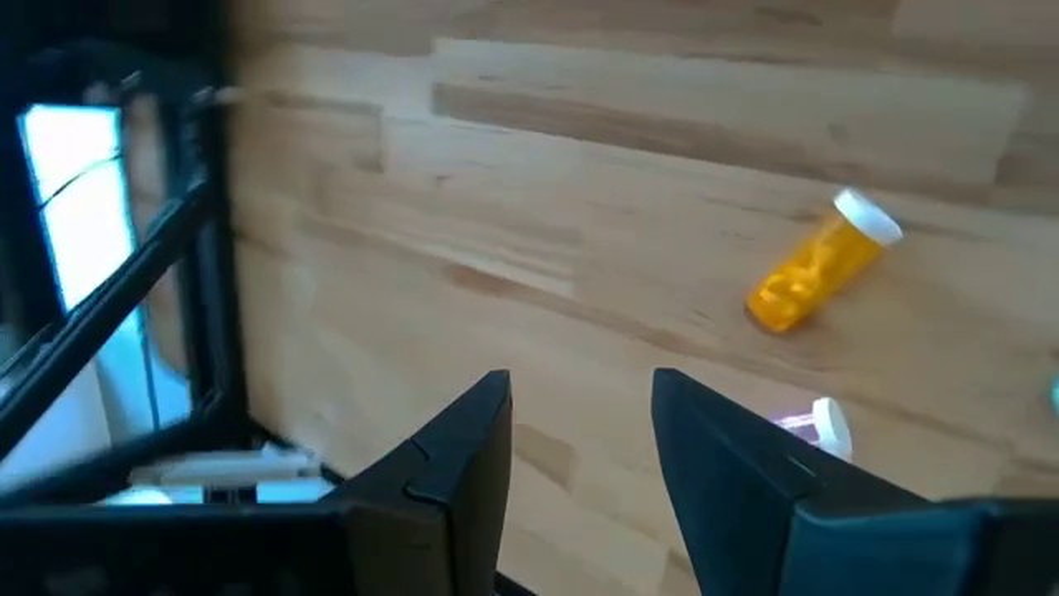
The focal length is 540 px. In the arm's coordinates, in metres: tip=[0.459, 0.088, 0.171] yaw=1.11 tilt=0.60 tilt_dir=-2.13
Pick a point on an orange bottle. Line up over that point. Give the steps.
Orange bottle: pixel (823, 264)
Going straight down, the gripper lands at: (779, 246)
Offset right in the image ≈ 0.020 m
Offset up in the image ≈ -0.002 m
Image right, in the arm's axes = (cos(yaw), sin(yaw)) = (cos(1.11), sin(1.11)) = (0.445, 0.896)
Image up, in the arm's axes = (-sin(yaw), cos(yaw)) = (-0.896, 0.445)
Move = offset right × image right + offset up × image up = 0.020 × (0.445, 0.896) + (-0.002) × (-0.896, 0.445) = (0.011, 0.017) m
Target = tip + move = (0.459, 0.088) + (0.011, 0.017) = (0.470, 0.105) m
Distance to move = √(0.011² + 0.017²) = 0.02025 m
Already lined up (within 0.02 m)? 0.02025 ≥ 0.02, so no
